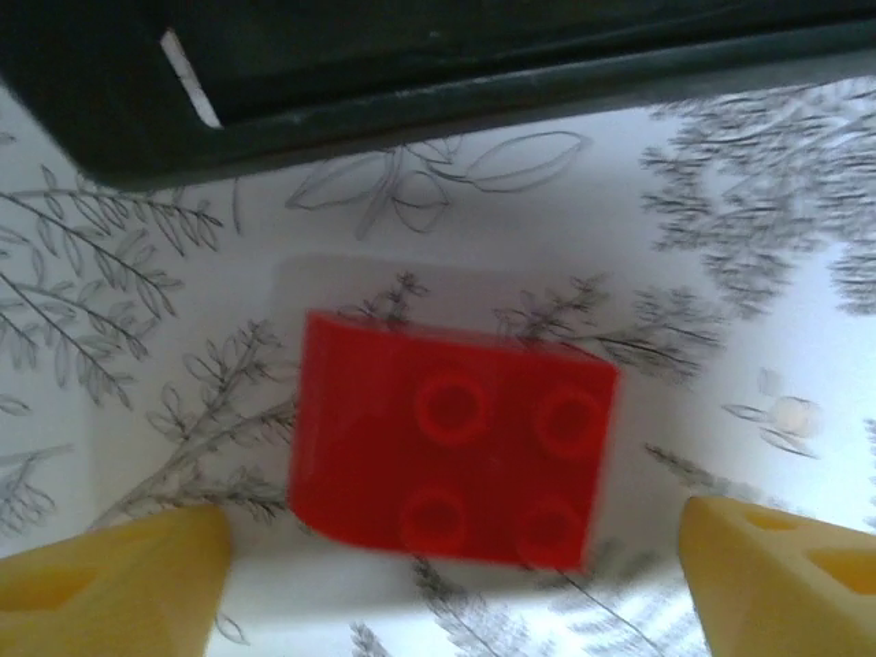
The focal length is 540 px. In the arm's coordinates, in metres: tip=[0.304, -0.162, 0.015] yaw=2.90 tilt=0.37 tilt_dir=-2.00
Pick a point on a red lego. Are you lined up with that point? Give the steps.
Red lego: pixel (452, 459)
Where the gripper would land: (452, 524)
Gap right in the picture ≈ -0.001 m
Gap up in the picture ≈ 0.018 m
Picture right, in the arm's axes = (cos(yaw), sin(yaw)) = (cos(2.90), sin(2.90)) = (-0.971, 0.239)
Picture up, in the arm's axes = (-sin(yaw), cos(yaw)) = (-0.239, -0.971)
Move = gap right * picture right + gap up * picture up = -0.001 * (-0.971, 0.239) + 0.018 * (-0.239, -0.971) = (-0.003, -0.018) m
Goal = tip + move = (0.304, -0.162) + (-0.003, -0.018) = (0.301, -0.180) m
Length of the move = sqrt((-0.003)^2 + (-0.018)^2) = 0.018 m
Lined up (within 0.02 m)? 0.018 < 0.02, so yes
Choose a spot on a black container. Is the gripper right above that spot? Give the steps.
Black container: pixel (479, 70)
Where the gripper would land: (452, 524)
Gap right in the picture ≈ 0.001 m
Gap up in the picture ≈ 0.064 m
Picture right, in the arm's axes = (cos(yaw), sin(yaw)) = (cos(2.90), sin(2.90)) = (-0.971, 0.239)
Picture up, in the arm's axes = (-sin(yaw), cos(yaw)) = (-0.239, -0.971)
Move = gap right * picture right + gap up * picture up = 0.001 * (-0.971, 0.239) + 0.064 * (-0.239, -0.971) = (-0.016, -0.062) m
Goal = tip + move = (0.304, -0.162) + (-0.016, -0.062) = (0.288, -0.224) m
Length of the move = sqrt((-0.016)^2 + (-0.062)^2) = 0.064 m
Lined up (within 0.02 m)? 0.064 >= 0.02, so no
